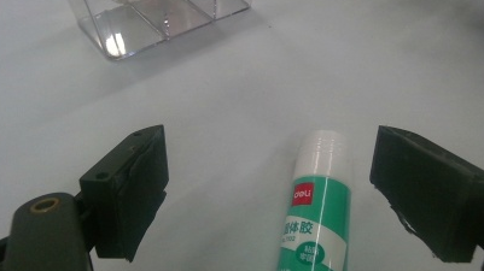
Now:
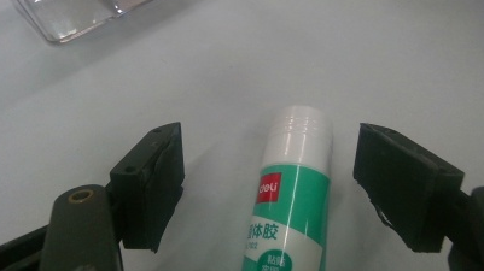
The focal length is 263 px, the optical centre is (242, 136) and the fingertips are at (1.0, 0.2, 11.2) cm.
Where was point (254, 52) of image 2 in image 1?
[282, 81]
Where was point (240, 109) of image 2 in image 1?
[271, 129]
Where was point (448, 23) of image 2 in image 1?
[450, 68]
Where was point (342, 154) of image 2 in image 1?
[357, 173]
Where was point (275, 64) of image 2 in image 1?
[301, 93]
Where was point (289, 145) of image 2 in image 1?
[318, 161]
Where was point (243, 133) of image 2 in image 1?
[274, 149]
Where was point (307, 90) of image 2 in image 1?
[328, 117]
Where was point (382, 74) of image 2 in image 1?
[392, 106]
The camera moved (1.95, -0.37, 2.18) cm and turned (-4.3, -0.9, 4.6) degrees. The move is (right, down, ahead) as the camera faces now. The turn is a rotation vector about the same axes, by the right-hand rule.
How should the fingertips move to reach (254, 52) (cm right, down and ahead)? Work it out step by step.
Same point in image 1: (282, 81)
Lens distortion: small
Corrected for the turn = (282, 81) rotated by (4.3, 0.9, -4.6) degrees = (282, 57)
Shift in x = 282 - 254 = 28 px
Pixels from centre = 282 - 242 = 40 px
Depth = (focal length × move right - pixels from centre × move ahead) / shift = (263 × 1.95 - 40 × 2.18) / 28 = (512.85 - 87.2) / 28 = 425.65 / 28 = 15.2 cm
Right of the camera = (x - centre x) × depth / focal length = (254 - 242) × 15.2 / 263 = 0.7 cm
Down from the camera = (y - centre y) × depth / focal length = (52 - 136) × 15.2 / 263 = -4.9 cm
Offset = (right, down, depth) - fingertips = (0.7, -4.9, 15.2) - (1.0, 0.2, 11.2) = (-0.3, -5.1, 4.0) cm
Is that point where the fingertips would close? no
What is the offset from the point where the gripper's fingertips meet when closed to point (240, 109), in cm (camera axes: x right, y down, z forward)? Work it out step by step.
Same point in image 1: (271, 129)
Lens distortion: small
Corrected for the turn = (271, 129) rotated by (4.3, 0.9, -4.6) degrees = (274, 107)
Shift in x = 274 - 240 = 34 px
Pixels from centre = 274 - 242 = 32 px
Depth = (focal length × move right - pixels from centre × move ahead) / shift = (263 × 1.95 - 32 × 2.18) / 34 = (512.85 - 69.76) / 34 = 443.09 / 34 = 13.0 cm
Right of the camera = (x - centre x) × depth / focal length = (240 - 242) × 13.0 / 263 = -0.1 cm
Down from the camera = (y - centre y) × depth / focal length = (109 - 136) × 13.0 / 263 = -1.3 cm
Offset = (right, down, depth) - fingertips = (-0.1, -1.3, 13.0) - (1.0, 0.2, 11.2) = (-1.1, -1.5, 1.8) cm
Is that point where the fingertips would close? no
